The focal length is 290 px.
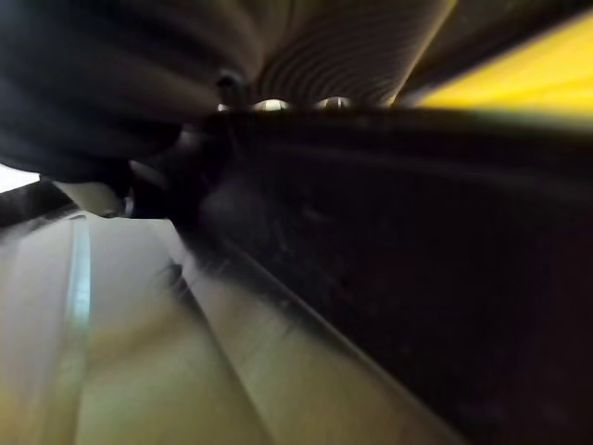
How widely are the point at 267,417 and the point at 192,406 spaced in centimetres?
1.4

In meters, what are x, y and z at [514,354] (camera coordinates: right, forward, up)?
(0.031, 0.039, -0.016)

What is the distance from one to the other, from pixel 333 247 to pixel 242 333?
0.028m

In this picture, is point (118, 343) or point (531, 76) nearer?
point (118, 343)

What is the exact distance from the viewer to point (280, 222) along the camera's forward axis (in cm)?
6.5

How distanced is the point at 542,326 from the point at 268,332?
0.046 meters

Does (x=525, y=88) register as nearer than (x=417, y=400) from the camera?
No

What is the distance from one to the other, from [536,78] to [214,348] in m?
0.129

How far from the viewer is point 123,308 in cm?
7.7

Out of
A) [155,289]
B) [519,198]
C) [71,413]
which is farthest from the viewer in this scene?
[155,289]

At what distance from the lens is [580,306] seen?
0.033 meters

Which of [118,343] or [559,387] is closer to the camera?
[559,387]

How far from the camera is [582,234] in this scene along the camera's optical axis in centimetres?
3.1

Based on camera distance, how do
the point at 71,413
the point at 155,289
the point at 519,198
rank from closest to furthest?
the point at 519,198 < the point at 71,413 < the point at 155,289

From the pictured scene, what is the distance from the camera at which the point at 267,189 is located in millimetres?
64

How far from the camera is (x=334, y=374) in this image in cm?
5.4

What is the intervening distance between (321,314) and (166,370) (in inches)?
1.35

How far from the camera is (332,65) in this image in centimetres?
5.4

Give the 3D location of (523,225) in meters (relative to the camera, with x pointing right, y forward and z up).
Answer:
(0.028, 0.034, 0.001)

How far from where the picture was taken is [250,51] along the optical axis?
1.78 inches

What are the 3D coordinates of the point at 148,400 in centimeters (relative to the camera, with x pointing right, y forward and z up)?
(-2.5, 5.6, -3.1)

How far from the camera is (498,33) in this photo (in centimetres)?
7.7
